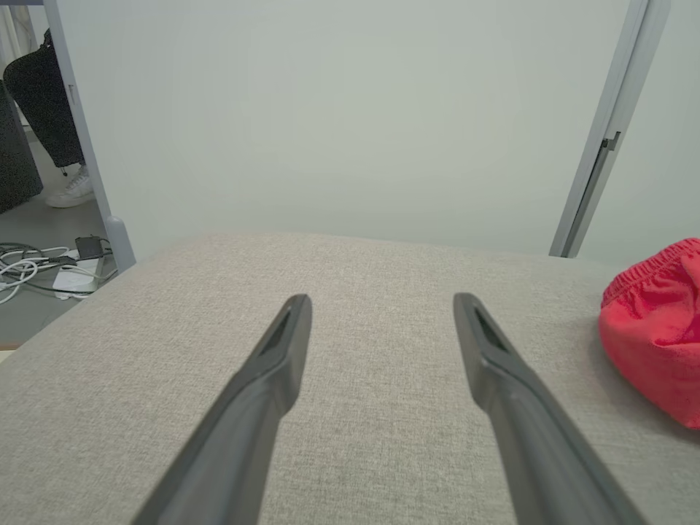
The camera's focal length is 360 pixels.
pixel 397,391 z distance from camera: 0.24 metres
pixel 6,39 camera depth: 2.24 metres
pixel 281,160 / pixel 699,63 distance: 0.77 metres
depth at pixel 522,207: 0.70 metres
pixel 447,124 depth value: 0.66 metres
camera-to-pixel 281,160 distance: 0.73 metres
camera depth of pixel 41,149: 1.93 metres
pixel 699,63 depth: 0.54 metres
